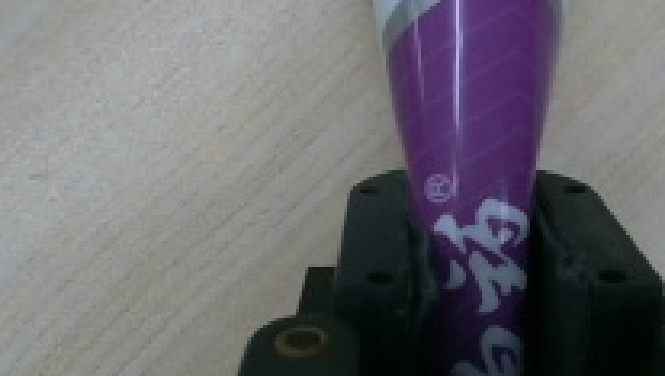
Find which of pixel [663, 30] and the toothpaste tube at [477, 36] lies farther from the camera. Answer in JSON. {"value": "pixel [663, 30]"}
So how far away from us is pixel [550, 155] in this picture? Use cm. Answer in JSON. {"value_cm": 11.9}
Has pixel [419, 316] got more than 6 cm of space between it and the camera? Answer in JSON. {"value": true}
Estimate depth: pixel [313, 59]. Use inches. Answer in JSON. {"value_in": 4.7}
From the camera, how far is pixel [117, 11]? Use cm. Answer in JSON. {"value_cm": 12.0}
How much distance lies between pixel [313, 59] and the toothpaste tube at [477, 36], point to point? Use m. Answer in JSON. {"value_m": 0.048}
